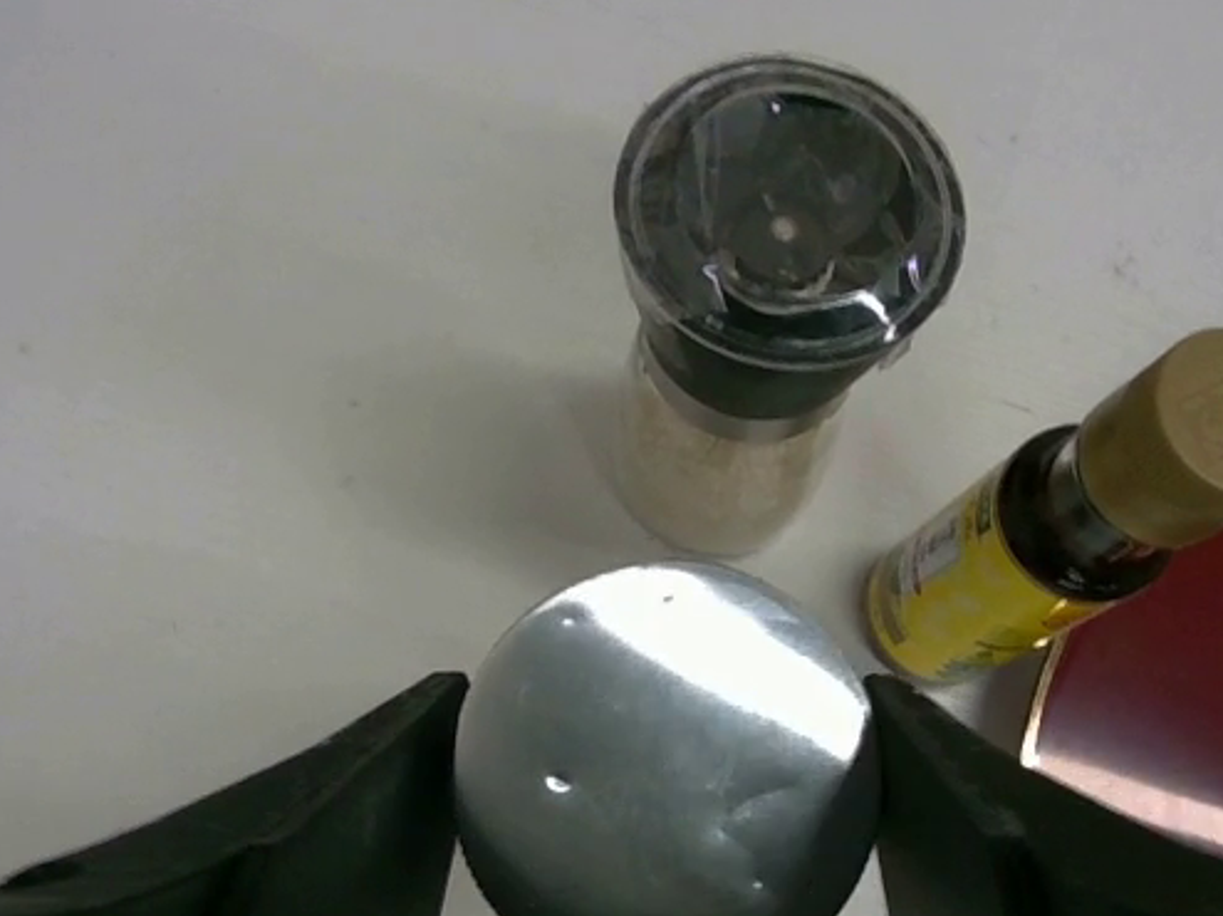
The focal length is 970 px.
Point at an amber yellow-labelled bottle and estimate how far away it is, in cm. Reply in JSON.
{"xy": [1073, 526], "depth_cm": 17.1}
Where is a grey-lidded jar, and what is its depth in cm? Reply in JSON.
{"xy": [788, 199], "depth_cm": 16.5}
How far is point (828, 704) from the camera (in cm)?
12.6
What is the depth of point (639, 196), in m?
0.17
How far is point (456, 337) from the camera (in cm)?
29.7
